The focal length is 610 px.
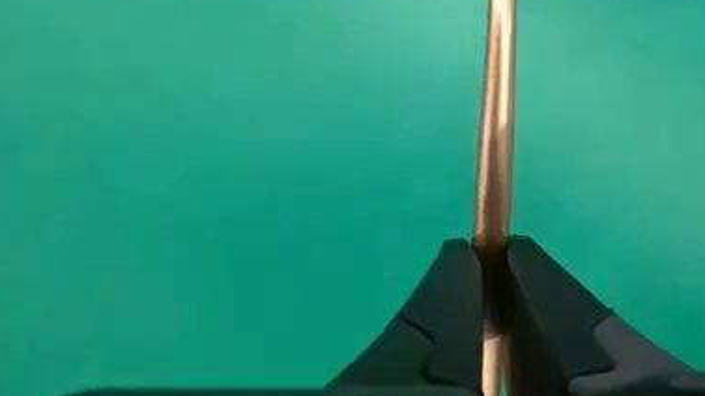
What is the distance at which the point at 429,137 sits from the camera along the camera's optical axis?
29.8 centimetres

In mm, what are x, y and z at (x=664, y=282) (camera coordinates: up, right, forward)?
(-42, 153, 284)

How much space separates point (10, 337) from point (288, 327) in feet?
0.487

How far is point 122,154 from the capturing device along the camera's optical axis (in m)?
0.325

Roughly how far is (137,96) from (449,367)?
29.3 cm

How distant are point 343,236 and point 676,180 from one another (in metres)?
0.166

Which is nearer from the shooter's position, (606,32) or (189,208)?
(606,32)

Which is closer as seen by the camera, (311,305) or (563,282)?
(563,282)

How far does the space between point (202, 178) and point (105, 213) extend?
5.5cm

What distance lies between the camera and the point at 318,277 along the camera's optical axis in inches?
12.30

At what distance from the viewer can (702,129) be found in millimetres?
275

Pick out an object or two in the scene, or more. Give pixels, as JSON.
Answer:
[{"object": "copper fork", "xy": [492, 49]}]

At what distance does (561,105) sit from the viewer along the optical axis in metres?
0.286

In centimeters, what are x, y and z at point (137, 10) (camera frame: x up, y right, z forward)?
(9.6, -10.9, 31.8)

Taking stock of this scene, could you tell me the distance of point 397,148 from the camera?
0.301 metres

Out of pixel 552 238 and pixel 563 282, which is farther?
pixel 552 238

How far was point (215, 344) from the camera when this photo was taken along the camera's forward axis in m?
0.324

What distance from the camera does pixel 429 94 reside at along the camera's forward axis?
0.972 ft
